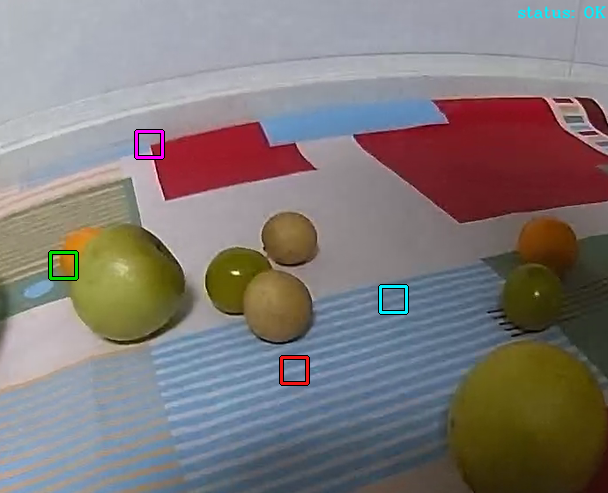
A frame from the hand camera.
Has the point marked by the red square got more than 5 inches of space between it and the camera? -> yes
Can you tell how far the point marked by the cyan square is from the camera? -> around 9.6 inches
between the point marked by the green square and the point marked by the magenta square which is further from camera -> the point marked by the magenta square
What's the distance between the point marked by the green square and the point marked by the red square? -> around 5.2 inches
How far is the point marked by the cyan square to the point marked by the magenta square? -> around 10.1 inches
